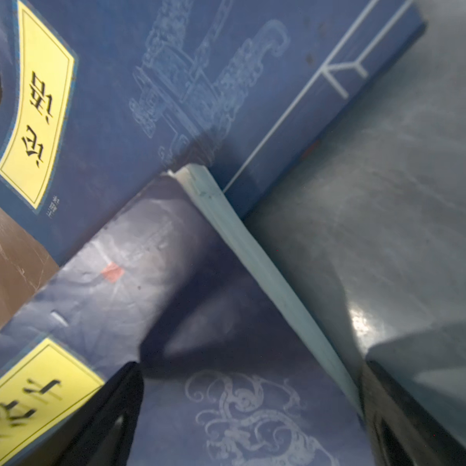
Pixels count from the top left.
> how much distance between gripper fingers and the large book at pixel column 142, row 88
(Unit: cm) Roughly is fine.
10 cm.
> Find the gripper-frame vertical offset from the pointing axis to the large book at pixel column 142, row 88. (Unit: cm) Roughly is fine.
9 cm up.
